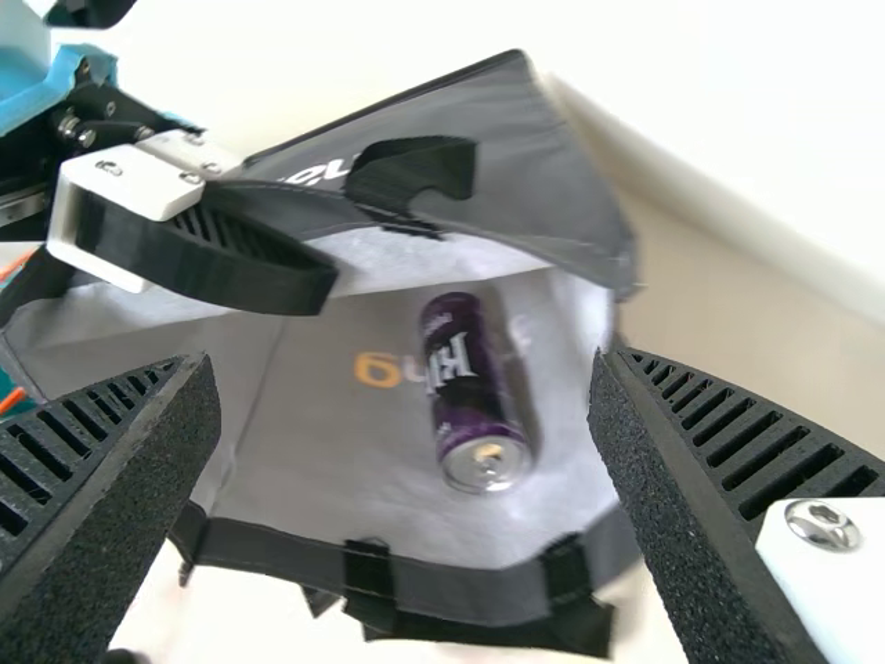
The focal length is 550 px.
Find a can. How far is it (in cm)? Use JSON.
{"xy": [484, 455], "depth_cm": 32.9}
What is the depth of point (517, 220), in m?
0.25
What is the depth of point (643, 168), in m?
0.48
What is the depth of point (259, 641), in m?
0.39
